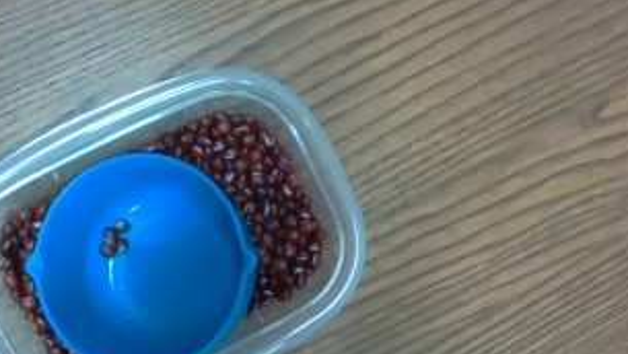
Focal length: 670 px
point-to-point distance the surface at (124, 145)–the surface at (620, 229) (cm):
27.7
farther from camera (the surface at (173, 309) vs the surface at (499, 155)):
surface at (499, 155)
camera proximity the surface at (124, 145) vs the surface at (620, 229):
surface at (124, 145)
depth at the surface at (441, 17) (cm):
37.0
